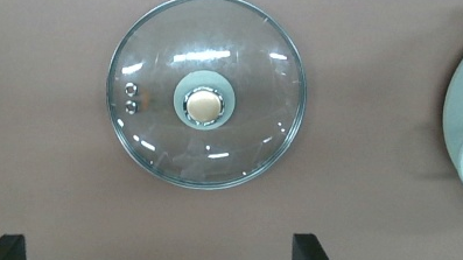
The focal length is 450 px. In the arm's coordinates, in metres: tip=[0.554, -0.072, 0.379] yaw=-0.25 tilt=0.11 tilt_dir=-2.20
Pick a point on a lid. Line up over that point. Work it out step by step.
Lid: at (207, 74)
Going straight down, the gripper lands at: (193, 64)
Offset right in the picture ≈ 0.016 m
Offset up in the picture ≈ -0.009 m
Picture right, in the arm's axes = (cos(yaw), sin(yaw)) = (cos(-0.25), sin(-0.25)) = (0.969, -0.247)
Picture up, in the arm's axes = (-sin(yaw), cos(yaw)) = (0.247, 0.969)
Move = offset right · picture right + offset up · picture up = 0.016 · (0.969, -0.247) + (-0.009) · (0.247, 0.969) = (0.013, -0.013) m
New position = tip + move = (0.554, -0.072) + (0.013, -0.013) = (0.567, -0.085) m
Length of the move = √(0.013² + (-0.013)²) = 0.018 m
Lined up before the move (within 0.02 m)? 0.018 < 0.02, so yes
